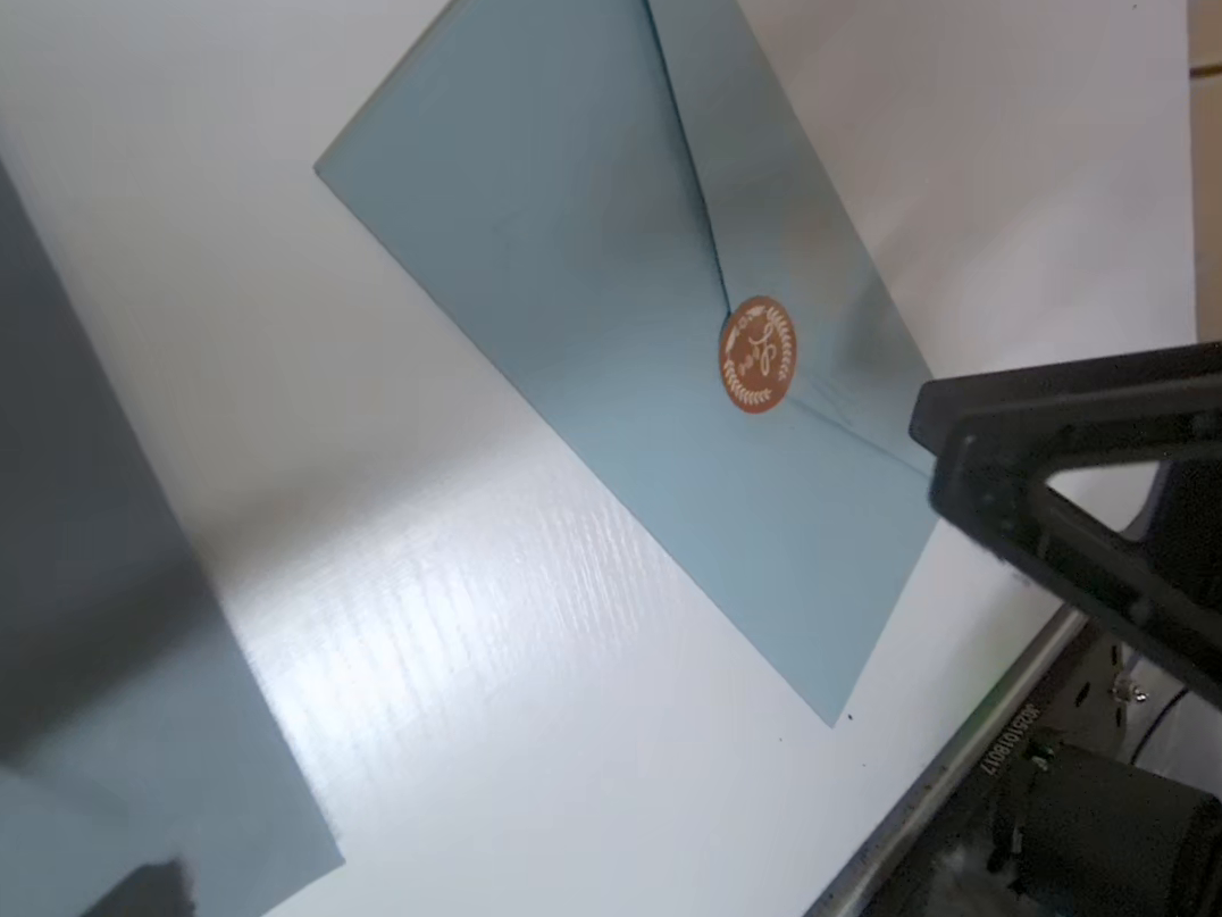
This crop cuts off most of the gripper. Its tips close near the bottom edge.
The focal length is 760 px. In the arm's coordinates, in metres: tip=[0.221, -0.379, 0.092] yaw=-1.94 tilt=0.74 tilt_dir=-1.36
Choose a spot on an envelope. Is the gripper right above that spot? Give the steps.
Envelope: pixel (576, 163)
Where the gripper would land: (340, 718)
Error right in the image ≈ 0.054 m
Error up in the image ≈ 0.109 m
Image right, in the arm's axes = (cos(yaw), sin(yaw)) = (cos(-1.94), sin(-1.94)) = (-0.361, -0.933)
Image up, in the arm's axes = (-sin(yaw), cos(yaw)) = (0.933, -0.361)
Move = error right * image right + error up * image up = 0.054 * (-0.361, -0.933) + 0.109 * (0.933, -0.361) = (0.082, -0.090) m
New position = tip + move = (0.221, -0.379) + (0.082, -0.090) = (0.303, -0.469) m
Length of the move = sqrt(0.082^2 + (-0.090)^2) = 0.122 m
Lined up (within 0.02 m)? 0.122 >= 0.02, so no
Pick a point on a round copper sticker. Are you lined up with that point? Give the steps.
Round copper sticker: pixel (758, 333)
Where the gripper would land: (340, 718)
Error right in the image ≈ 0.117 m
Error up in the image ≈ 0.076 m
Image right, in the arm's axes = (cos(yaw), sin(yaw)) = (cos(-1.94), sin(-1.94)) = (-0.361, -0.933)
Image up, in the arm's axes = (-sin(yaw), cos(yaw)) = (0.933, -0.361)
Move = error right * image right + error up * image up = 0.117 * (-0.361, -0.933) + 0.076 * (0.933, -0.361) = (0.029, -0.137) m
New position = tip + move = (0.221, -0.379) + (0.029, -0.137) = (0.250, -0.516) m
Length of the move = sqrt(0.029^2 + (-0.137)^2) = 0.140 m
Lined up (within 0.02 m)? 0.140 >= 0.02, so no
